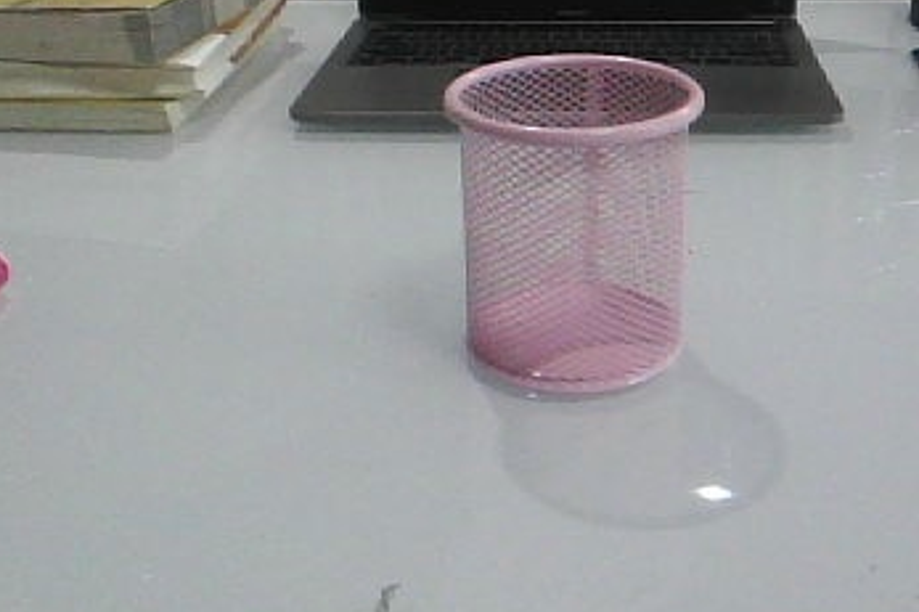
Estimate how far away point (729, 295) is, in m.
0.533
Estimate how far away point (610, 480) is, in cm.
41.4
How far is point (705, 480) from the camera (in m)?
0.414
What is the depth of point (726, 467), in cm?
42.0
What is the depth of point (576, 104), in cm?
49.5
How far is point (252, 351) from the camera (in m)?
0.491
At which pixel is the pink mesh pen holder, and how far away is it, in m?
(576, 165), 0.419 m
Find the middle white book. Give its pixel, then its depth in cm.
(192, 67), 71.5 cm
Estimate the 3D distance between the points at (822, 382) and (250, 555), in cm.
20.7
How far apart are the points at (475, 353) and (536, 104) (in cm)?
9.7
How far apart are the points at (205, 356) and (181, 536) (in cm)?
11.2
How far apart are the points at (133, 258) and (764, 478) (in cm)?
30.6
